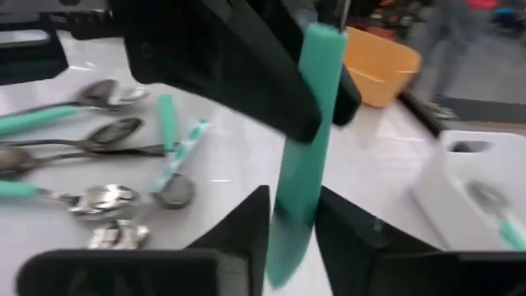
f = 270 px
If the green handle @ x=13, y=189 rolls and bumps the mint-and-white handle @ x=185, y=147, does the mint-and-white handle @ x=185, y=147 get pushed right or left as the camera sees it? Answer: right
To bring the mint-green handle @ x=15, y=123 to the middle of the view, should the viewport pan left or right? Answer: left
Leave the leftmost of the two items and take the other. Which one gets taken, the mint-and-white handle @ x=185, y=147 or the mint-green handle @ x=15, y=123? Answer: the mint-and-white handle
